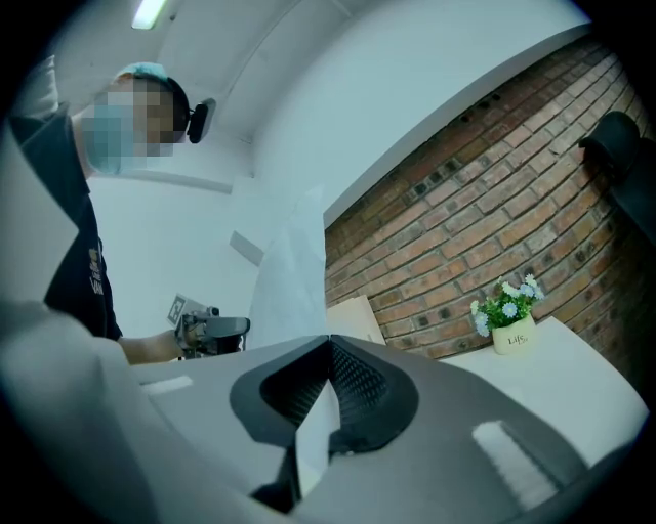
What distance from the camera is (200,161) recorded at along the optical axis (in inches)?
36.27

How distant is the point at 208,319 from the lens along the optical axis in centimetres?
20.5

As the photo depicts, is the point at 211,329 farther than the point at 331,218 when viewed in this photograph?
No

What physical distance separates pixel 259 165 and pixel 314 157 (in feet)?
2.505

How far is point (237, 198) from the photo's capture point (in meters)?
0.995

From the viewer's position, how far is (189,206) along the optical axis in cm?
77.9

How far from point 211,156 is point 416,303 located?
5.882 ft

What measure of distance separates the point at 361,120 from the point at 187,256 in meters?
1.037

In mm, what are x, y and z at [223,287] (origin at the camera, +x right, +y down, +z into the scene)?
(-564, 143, 723)

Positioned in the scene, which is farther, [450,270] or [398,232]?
[398,232]

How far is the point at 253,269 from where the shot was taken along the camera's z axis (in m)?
0.874

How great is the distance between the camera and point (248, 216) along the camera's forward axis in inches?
34.55

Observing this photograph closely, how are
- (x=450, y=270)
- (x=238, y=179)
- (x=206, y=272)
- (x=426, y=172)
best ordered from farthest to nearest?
(x=238, y=179) → (x=206, y=272) → (x=426, y=172) → (x=450, y=270)

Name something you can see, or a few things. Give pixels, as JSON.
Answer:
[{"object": "paper", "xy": [291, 275]}]

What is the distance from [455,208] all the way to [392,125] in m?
0.329

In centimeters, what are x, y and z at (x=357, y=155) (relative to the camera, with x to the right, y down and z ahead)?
(9.2, -36.2, 46.9)

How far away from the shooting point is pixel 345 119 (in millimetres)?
492

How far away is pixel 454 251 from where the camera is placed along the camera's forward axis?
0.401 metres
